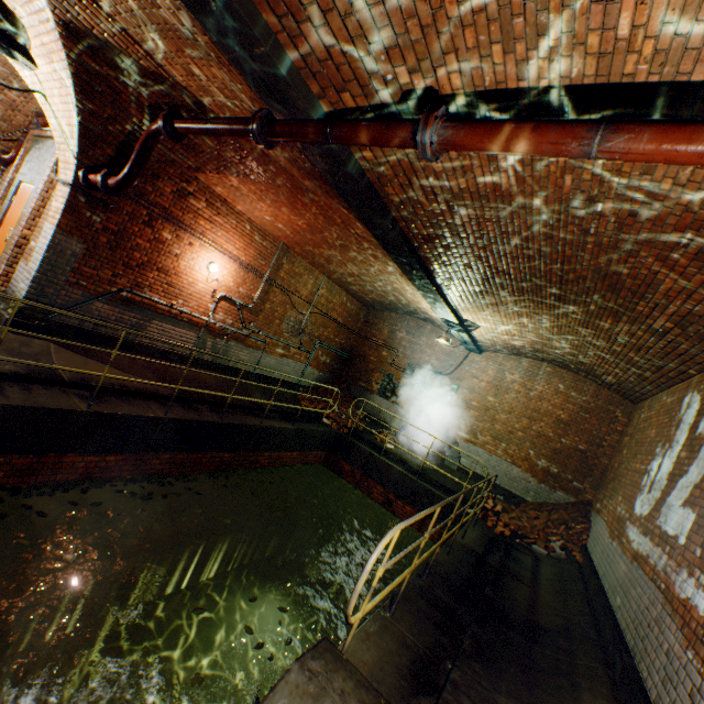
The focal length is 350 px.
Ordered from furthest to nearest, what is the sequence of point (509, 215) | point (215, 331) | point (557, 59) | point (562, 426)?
1. point (562, 426)
2. point (215, 331)
3. point (509, 215)
4. point (557, 59)

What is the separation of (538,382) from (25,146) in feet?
48.0

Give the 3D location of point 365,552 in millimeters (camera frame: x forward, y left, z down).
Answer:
(10125, -396, 5774)

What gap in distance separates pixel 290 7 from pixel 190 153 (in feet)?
14.1

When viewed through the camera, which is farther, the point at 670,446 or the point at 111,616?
the point at 111,616

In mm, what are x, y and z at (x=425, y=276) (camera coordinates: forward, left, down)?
(6559, -1363, -1404)

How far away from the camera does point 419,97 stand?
3.06 metres

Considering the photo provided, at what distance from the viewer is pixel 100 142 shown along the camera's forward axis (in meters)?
5.56

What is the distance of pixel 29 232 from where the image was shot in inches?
266

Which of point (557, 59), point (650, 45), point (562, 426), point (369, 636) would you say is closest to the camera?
point (650, 45)

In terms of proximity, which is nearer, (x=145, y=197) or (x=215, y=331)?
(x=145, y=197)

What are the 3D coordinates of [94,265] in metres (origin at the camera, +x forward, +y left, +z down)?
(6.59, 4.83, -1.62)

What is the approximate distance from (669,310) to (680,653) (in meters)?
3.77

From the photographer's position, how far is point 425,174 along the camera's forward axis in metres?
4.02

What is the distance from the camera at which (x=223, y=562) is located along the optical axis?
923cm

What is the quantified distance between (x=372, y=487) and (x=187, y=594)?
5.25 meters

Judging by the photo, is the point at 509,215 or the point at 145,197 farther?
the point at 145,197

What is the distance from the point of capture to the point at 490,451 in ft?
36.9

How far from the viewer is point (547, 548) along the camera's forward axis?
812 centimetres

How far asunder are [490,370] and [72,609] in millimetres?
11795

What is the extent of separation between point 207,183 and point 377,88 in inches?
229

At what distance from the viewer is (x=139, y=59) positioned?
180 inches

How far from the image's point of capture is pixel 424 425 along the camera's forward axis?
12.2 metres
